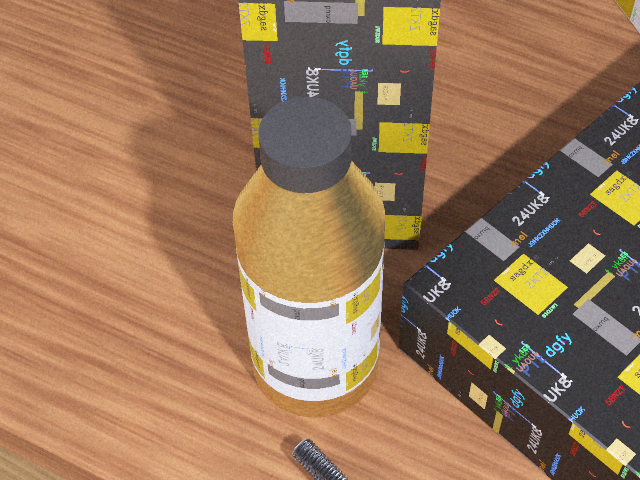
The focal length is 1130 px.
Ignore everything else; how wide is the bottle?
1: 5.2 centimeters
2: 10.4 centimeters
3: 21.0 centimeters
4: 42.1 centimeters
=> 1
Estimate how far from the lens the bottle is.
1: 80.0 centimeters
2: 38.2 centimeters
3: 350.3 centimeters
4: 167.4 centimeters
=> 2
